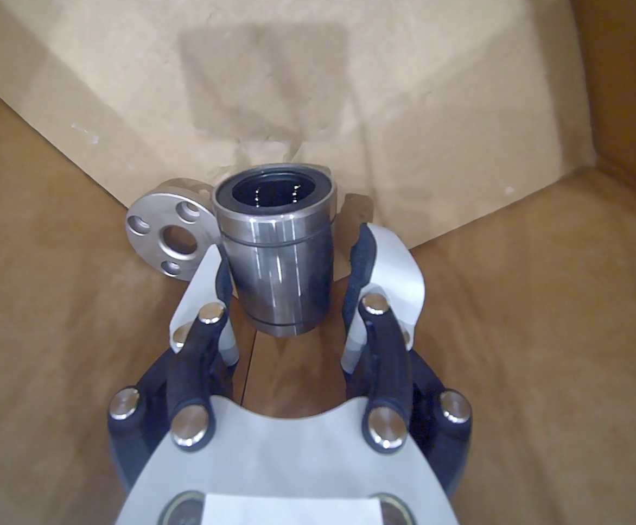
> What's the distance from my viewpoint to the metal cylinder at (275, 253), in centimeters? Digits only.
9.4
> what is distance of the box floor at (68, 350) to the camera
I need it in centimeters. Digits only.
9.4
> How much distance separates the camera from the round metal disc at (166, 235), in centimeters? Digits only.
12.7
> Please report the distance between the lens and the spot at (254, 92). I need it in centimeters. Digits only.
10.1
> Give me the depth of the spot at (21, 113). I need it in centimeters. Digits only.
10.1
